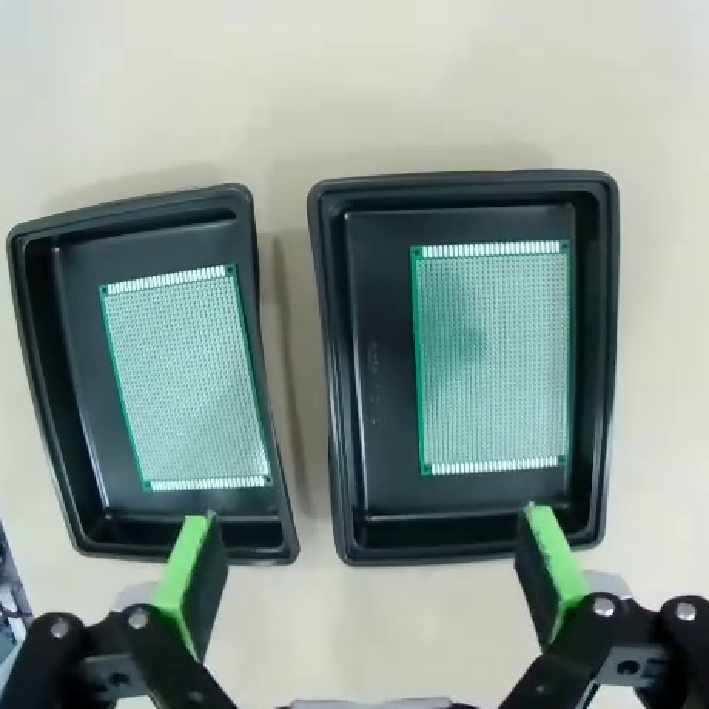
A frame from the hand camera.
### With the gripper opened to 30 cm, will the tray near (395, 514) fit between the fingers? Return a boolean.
true

